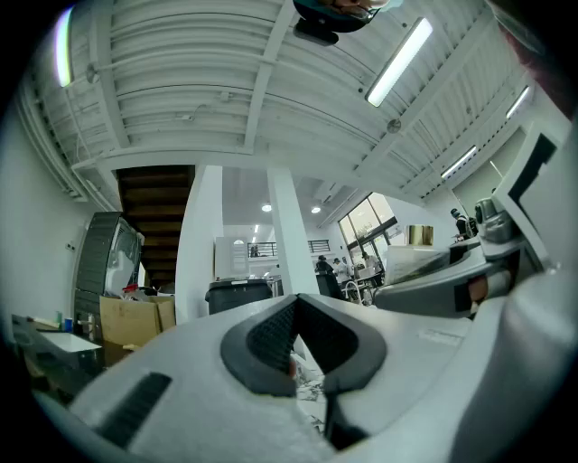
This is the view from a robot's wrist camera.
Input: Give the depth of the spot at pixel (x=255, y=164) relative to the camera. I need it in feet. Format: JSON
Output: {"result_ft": 5.1}
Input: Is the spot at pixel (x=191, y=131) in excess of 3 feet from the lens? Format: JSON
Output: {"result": true}
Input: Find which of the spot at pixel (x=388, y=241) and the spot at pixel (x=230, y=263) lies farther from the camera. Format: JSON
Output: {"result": "spot at pixel (x=388, y=241)"}
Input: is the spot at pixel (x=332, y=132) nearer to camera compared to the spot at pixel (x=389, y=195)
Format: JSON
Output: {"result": true}
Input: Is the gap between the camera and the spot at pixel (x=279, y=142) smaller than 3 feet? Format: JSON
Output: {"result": false}
